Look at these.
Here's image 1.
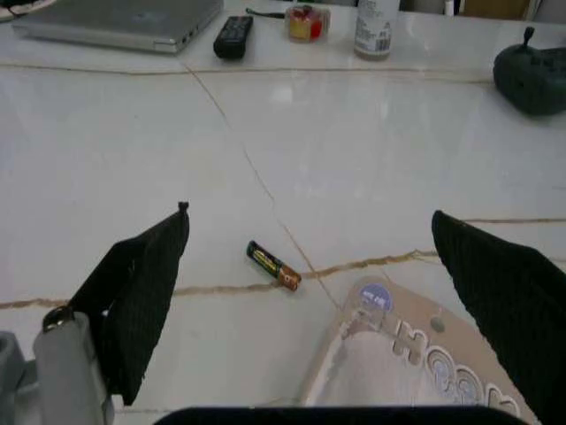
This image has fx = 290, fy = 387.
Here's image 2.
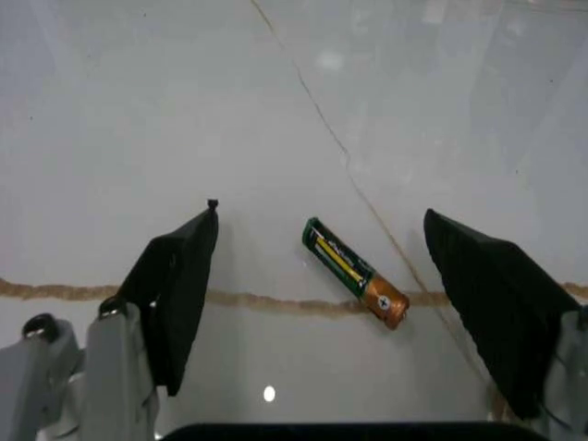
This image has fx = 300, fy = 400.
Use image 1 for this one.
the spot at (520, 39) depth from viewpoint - 45.5 centimetres
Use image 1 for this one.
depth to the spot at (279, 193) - 25.6 centimetres
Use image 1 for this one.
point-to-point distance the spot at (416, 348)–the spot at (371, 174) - 13.0 centimetres
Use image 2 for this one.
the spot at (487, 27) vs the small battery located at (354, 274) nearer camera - The small battery located at (354, 274)
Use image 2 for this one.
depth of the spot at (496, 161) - 13.9 centimetres
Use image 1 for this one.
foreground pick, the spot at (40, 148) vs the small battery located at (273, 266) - The small battery located at (273, 266)
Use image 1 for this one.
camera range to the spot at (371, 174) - 26.9 centimetres
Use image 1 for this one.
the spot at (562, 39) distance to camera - 45.1 centimetres
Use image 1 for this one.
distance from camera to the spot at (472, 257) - 9.4 centimetres
